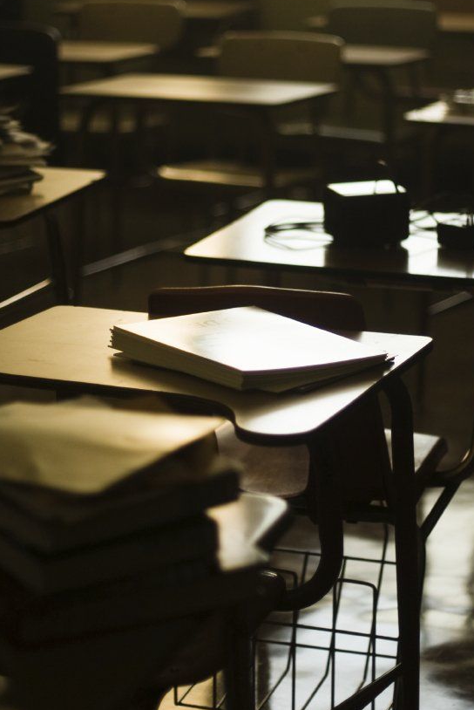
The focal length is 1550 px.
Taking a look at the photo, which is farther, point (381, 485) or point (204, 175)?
point (204, 175)

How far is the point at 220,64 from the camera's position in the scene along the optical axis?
4.88 meters

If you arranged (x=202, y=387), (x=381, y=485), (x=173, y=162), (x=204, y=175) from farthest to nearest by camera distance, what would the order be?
1. (x=173, y=162)
2. (x=204, y=175)
3. (x=381, y=485)
4. (x=202, y=387)

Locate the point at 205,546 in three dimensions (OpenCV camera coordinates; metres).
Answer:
(-0.02, 0.14, 1.16)

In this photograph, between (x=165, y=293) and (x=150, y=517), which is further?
(x=165, y=293)

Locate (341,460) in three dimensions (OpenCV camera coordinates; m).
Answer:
(0.14, 0.14, 2.05)

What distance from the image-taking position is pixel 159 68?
7228 millimetres

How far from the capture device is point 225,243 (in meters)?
2.63

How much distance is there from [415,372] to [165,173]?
1.08 metres

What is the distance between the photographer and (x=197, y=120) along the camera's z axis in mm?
7290

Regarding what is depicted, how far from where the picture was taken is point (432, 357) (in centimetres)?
431

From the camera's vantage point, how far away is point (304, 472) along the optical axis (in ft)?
6.99

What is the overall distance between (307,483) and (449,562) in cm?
100

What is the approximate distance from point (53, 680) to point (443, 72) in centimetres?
595

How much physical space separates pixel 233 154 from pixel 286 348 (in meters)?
5.51

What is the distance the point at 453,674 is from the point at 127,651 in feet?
4.88

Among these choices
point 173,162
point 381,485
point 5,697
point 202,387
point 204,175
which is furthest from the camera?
point 173,162

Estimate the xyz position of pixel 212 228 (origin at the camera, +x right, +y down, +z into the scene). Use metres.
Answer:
(-0.08, -0.40, 4.95)

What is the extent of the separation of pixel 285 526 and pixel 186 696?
928 millimetres

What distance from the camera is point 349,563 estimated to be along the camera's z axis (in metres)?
2.92

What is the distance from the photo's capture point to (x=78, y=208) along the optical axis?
427 centimetres

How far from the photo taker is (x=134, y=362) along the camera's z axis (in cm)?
184

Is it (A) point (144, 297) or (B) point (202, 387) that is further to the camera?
(A) point (144, 297)
